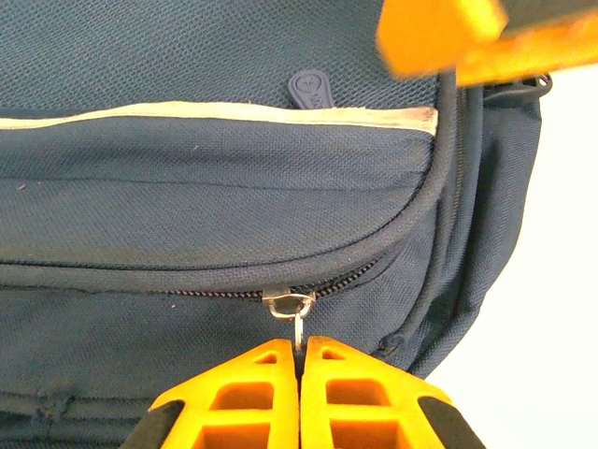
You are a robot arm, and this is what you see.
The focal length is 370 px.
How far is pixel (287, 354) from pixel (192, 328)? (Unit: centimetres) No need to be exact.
Approximately 5cm
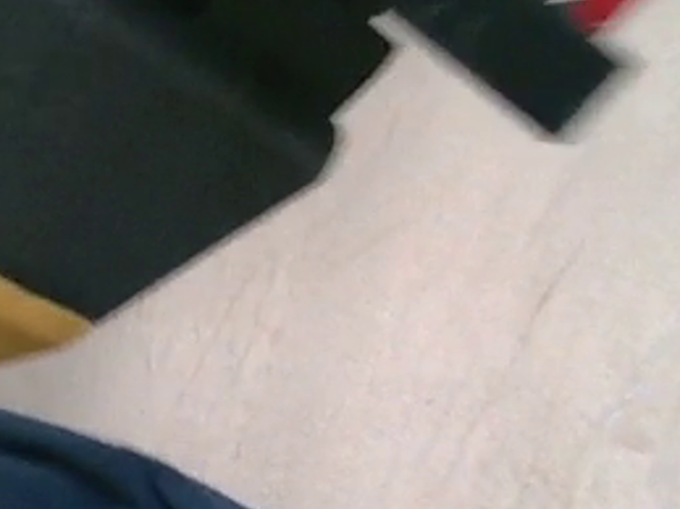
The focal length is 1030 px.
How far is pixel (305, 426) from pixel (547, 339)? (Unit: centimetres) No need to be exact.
Approximately 7cm
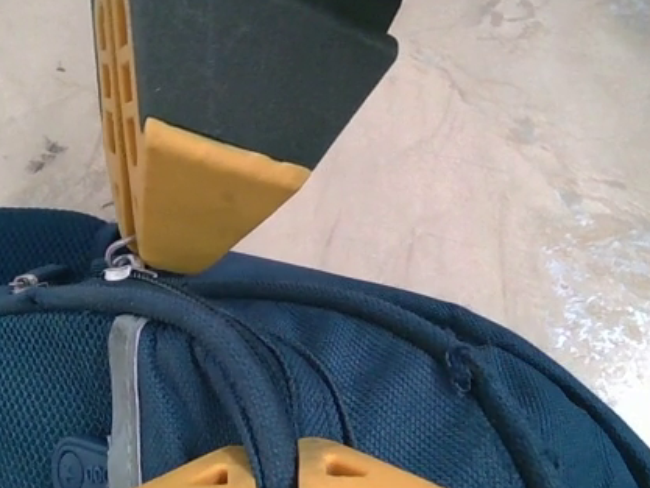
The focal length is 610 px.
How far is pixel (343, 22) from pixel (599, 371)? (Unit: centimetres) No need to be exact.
Approximately 23cm
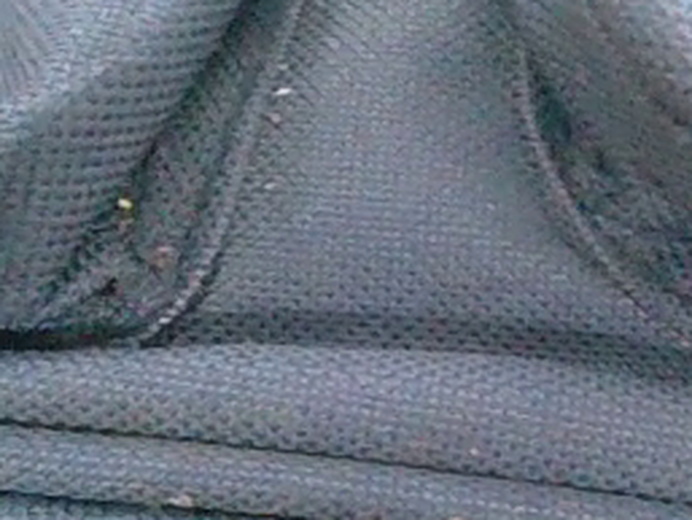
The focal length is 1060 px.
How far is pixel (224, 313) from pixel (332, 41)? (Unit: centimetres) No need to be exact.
Approximately 2cm
